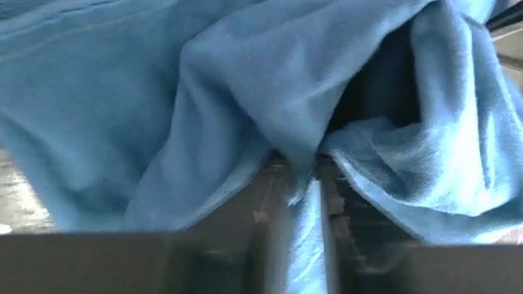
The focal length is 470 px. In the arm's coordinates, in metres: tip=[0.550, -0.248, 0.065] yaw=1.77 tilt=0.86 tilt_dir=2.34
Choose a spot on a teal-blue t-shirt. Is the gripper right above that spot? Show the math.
Teal-blue t-shirt: pixel (204, 69)
Spot straight below the gripper: (224, 109)
Offset right in the image ~ -0.027 m
Offset up in the image ~ 0.033 m
Image right, in the arm's axes = (cos(yaw), sin(yaw)) = (cos(1.77), sin(1.77)) = (-0.198, 0.980)
Image up, in the arm's axes = (-sin(yaw), cos(yaw)) = (-0.980, -0.198)
Move = offset right * image right + offset up * image up = -0.027 * (-0.198, 0.980) + 0.033 * (-0.980, -0.198) = (-0.027, -0.033) m
Goal = tip + move = (0.550, -0.248) + (-0.027, -0.033) = (0.523, -0.281) m
Distance to move = sqrt((-0.027)**2 + (-0.033)**2) = 0.043 m
Lined up (within 0.02 m)? 0.043 >= 0.02, so no
